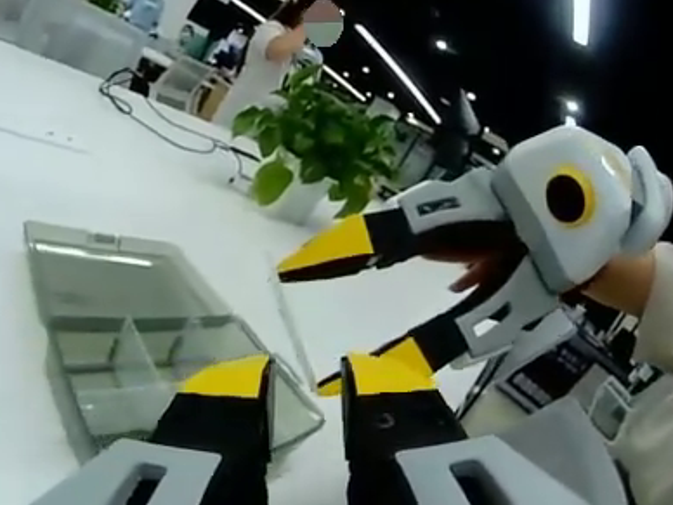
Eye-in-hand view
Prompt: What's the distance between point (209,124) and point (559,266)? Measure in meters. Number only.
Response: 1.297

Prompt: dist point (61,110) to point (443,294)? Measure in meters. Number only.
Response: 1.041

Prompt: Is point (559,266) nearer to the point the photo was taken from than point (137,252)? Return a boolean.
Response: True

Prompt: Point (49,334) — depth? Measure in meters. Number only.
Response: 0.157

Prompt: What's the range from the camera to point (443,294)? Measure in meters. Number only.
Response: 1.025

